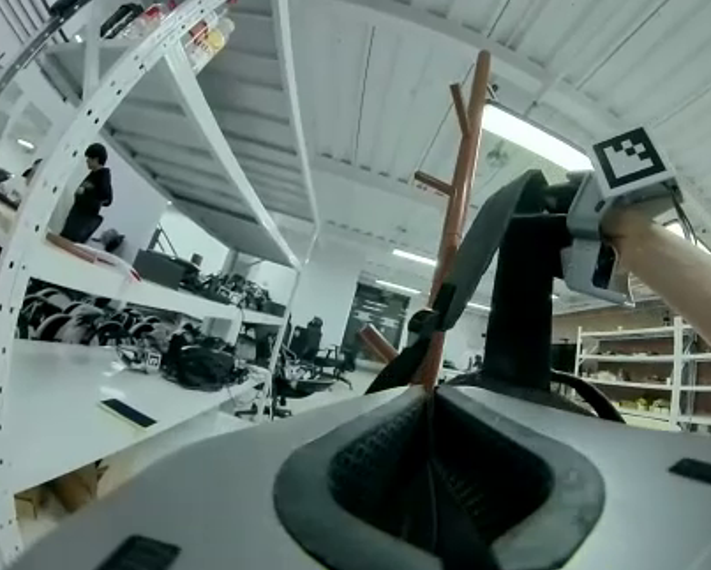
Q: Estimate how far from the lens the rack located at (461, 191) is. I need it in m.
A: Estimated at 0.35 m.
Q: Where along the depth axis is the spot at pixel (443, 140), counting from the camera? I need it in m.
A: It's 2.14 m away.
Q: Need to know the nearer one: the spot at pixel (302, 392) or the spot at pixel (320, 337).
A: The spot at pixel (302, 392), by the look of it.
